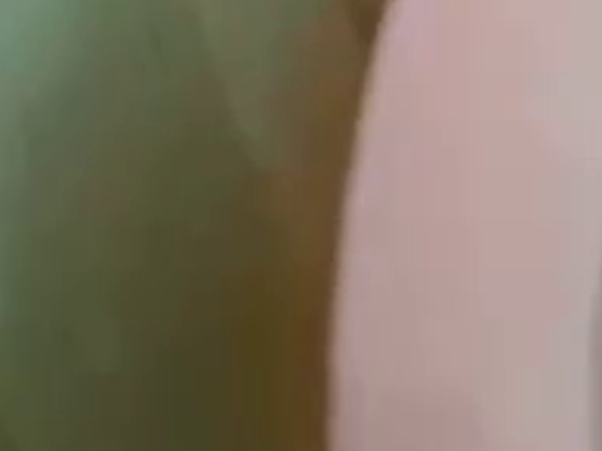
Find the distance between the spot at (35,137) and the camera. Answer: 11.4cm
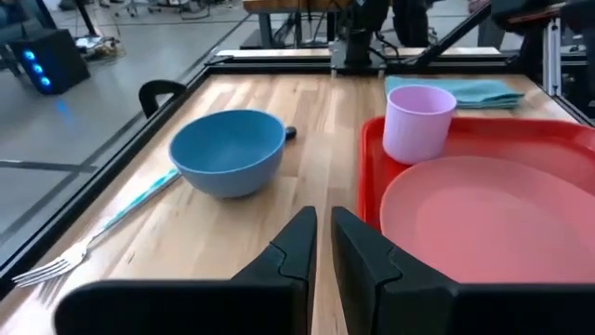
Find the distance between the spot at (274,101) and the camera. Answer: 62.6cm
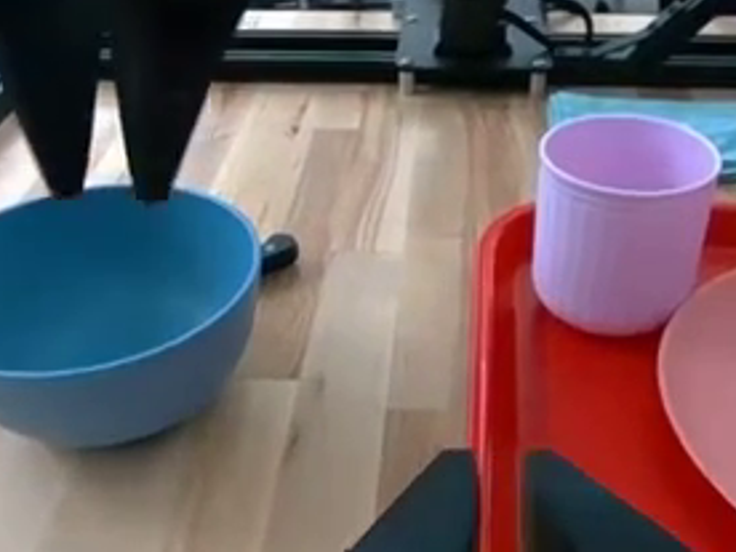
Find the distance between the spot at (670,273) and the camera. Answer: 41.7cm
